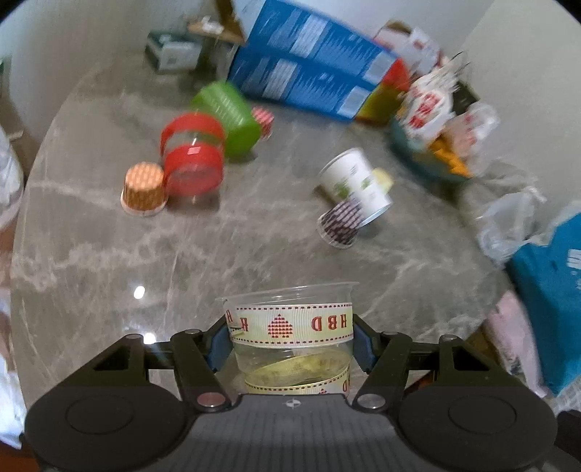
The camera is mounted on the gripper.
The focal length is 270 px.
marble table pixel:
[254, 247]
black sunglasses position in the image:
not in view
